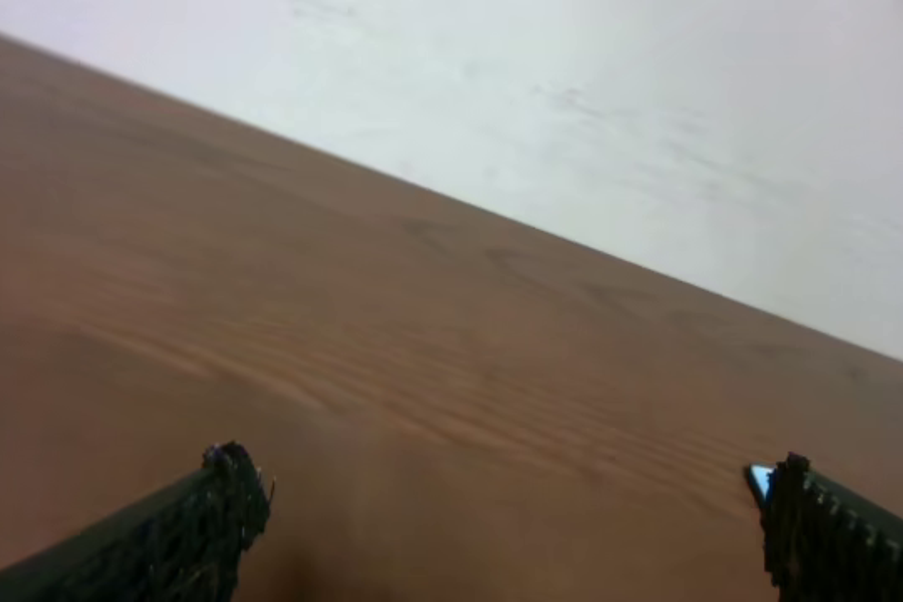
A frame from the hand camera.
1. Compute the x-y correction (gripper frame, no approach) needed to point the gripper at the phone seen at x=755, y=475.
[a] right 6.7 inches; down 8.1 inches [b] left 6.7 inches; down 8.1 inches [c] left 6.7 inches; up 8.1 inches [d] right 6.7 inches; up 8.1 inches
[a] right 6.7 inches; down 8.1 inches
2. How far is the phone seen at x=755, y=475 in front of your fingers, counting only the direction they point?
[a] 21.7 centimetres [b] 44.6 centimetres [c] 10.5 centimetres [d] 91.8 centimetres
[a] 21.7 centimetres
